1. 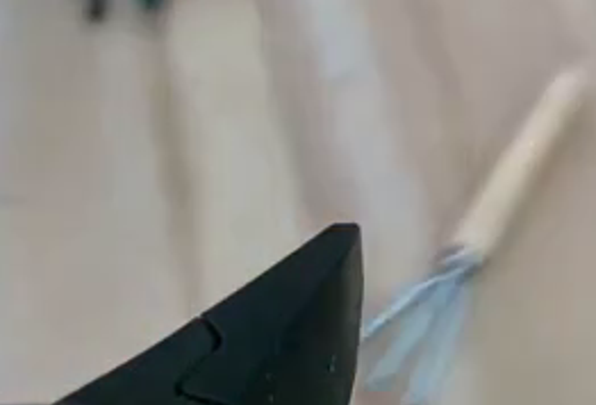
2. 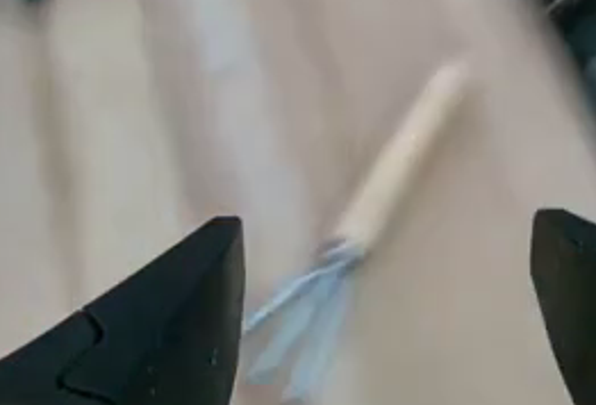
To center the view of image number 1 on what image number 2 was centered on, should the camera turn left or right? right
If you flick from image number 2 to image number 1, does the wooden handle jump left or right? right
